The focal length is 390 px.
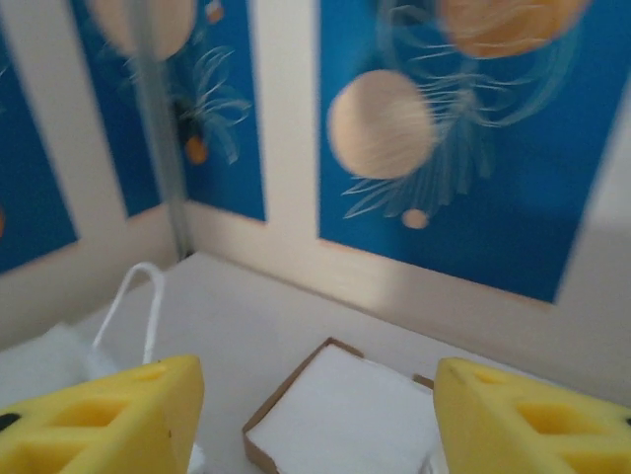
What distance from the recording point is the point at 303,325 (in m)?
0.737

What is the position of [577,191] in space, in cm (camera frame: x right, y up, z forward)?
(34.6, 6.0, 50.3)

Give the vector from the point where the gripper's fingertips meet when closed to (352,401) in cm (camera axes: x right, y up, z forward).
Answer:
(5.2, -19.3, 44.0)

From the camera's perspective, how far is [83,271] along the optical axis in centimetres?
79.7

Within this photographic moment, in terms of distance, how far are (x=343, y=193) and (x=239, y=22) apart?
347 millimetres

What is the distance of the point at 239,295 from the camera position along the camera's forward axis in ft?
2.698

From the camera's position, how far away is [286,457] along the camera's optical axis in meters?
0.468

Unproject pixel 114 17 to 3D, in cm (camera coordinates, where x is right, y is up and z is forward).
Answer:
(-37.3, 41.2, 72.0)

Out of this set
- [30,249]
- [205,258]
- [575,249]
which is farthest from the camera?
[205,258]

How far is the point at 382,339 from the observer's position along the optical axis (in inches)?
27.61

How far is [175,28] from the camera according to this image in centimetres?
74.8

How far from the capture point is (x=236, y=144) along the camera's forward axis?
78.7 centimetres

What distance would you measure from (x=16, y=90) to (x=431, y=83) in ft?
2.139

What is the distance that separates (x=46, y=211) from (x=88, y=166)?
114mm

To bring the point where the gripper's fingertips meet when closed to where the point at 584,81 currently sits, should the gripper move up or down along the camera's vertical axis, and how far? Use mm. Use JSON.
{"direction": "up", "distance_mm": 217}

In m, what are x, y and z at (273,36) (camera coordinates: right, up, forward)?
(-0.067, 0.335, 0.643)

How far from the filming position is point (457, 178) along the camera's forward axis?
579 mm

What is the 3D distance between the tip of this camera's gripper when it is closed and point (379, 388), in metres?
0.504

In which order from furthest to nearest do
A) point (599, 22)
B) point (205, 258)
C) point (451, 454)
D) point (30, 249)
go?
point (205, 258), point (30, 249), point (599, 22), point (451, 454)

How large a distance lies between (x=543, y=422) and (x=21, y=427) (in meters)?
0.090

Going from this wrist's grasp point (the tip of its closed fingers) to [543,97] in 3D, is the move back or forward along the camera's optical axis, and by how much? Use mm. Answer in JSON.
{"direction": "forward", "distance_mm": 386}

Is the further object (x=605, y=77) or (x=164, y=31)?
(x=164, y=31)

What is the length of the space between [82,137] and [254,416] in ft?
1.961

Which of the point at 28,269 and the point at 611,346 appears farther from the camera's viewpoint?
the point at 28,269

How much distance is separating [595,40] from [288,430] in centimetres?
58.9

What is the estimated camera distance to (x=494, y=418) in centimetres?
6.5

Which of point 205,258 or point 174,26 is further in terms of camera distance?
point 205,258
